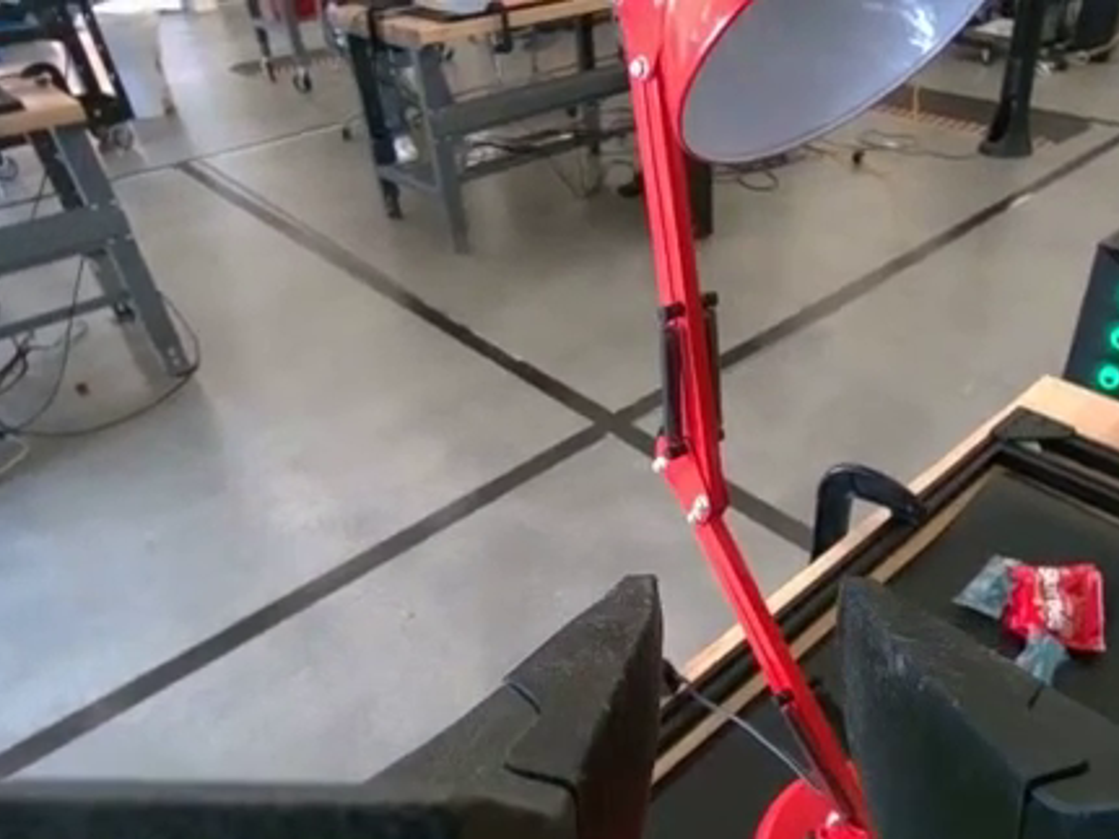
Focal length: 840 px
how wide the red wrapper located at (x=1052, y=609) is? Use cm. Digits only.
7.2
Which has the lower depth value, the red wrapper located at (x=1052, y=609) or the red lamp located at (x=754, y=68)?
red lamp
